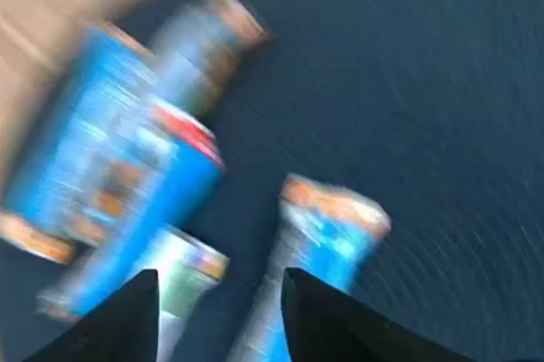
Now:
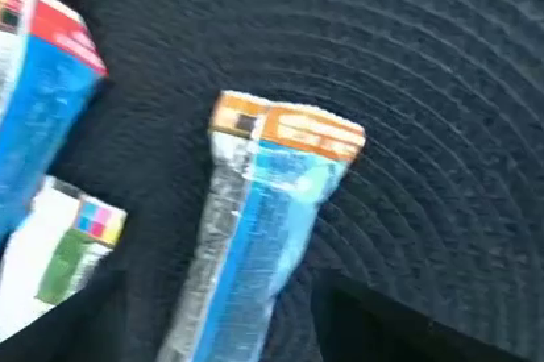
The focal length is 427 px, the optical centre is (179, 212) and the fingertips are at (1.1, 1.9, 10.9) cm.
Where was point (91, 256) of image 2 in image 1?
[205, 285]
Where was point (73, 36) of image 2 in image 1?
[211, 148]
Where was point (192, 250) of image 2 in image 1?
[262, 277]
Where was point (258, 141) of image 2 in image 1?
[313, 211]
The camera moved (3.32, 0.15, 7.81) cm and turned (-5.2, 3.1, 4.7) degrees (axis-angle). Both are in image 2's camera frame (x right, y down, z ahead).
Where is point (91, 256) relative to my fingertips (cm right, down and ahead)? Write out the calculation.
Same point in image 1: (205, 285)
Lens distortion: small
Without the rotation = (205, 285) rotated by (5.2, -3.1, -4.7) degrees = (186, 244)
Disparity in x = 186 - 91 = 95 px
Pixels from centre = 186 - 179 = 7 px
Depth = (focal length × move right - pixels from centre × move ahead) / disparity = (427 × 3.32 - 7 × 7.81) / 95 = (1417.64 - 54.67) / 95 = 1362.97 / 95 = 14.3 cm
Right of the camera = (x - centre x) × depth / focal length = (91 - 179) × 14.3 / 427 = -2.9 cm
Down from the camera = (y - centre y) × depth / focal length = (256 - 212) × 14.3 / 427 = 1.5 cm
Offset = (right, down, depth) - fingertips = (-2.9, 1.5, 14.3) - (1.1, 1.9, 10.9) = (-4.0, -0.4, 3.4) cm
Between the fingers? no
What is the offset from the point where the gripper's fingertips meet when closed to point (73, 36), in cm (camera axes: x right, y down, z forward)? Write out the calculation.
Same point in image 1: (211, 148)
Lens distortion: small
Without the rotation = (211, 148) rotated by (5.2, -3.1, -4.7) degrees = (181, 106)
Disparity in x = 181 - 73 = 108 px
Pixels from centre = 181 - 179 = 2 px
Depth = (focal length × move right - pixels from centre × move ahead) / disparity = (427 × 3.32 - 2 × 7.81) / 108 = (1417.64 - 15.62) / 108 = 1402.02 / 108 = 13.0 cm
Right of the camera = (x - centre x) × depth / focal length = (73 - 179) × 13.0 / 427 = -3.2 cm
Down from the camera = (y - centre y) × depth / focal length = (36 - 212) × 13.0 / 427 = -5.4 cm
Offset = (right, down, depth) - fingertips = (-3.2, -5.4, 13.0) - (1.1, 1.9, 10.9) = (-4.3, -7.3, 2.1) cm
Between the fingers? no
